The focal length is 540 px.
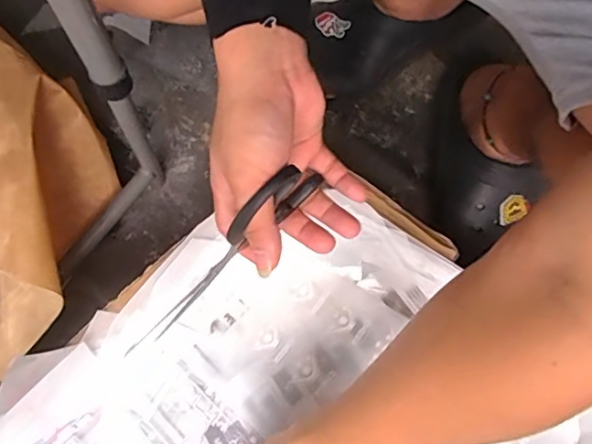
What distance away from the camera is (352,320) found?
519mm

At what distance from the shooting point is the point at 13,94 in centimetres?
46.6

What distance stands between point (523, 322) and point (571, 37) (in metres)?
0.197

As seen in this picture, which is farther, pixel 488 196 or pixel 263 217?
pixel 488 196

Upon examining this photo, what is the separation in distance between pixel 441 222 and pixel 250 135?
0.369 m

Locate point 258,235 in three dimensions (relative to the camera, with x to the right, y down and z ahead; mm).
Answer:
(-23, 8, 322)

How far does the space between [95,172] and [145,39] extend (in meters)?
0.212

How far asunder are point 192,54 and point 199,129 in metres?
0.108

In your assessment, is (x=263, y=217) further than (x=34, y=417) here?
No

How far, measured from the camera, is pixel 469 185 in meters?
0.599

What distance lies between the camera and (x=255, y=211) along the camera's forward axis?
1.034 feet

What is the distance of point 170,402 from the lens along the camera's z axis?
1.684 ft

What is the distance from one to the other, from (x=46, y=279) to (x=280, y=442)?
0.752ft

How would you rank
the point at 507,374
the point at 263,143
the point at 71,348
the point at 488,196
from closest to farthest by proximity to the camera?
the point at 507,374, the point at 263,143, the point at 71,348, the point at 488,196

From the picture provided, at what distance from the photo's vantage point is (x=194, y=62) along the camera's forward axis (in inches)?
27.07

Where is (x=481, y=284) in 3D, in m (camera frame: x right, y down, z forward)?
(0.096, 0.032, 0.294)

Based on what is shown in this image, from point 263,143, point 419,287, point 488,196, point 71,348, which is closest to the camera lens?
point 263,143

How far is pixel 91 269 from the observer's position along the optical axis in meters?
0.593

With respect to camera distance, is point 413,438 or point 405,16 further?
point 405,16

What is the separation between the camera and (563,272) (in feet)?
0.808

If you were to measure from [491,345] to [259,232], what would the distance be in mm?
135

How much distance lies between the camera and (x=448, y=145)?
619mm

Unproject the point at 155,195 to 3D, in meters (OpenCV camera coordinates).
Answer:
(-0.169, -0.032, 0.636)
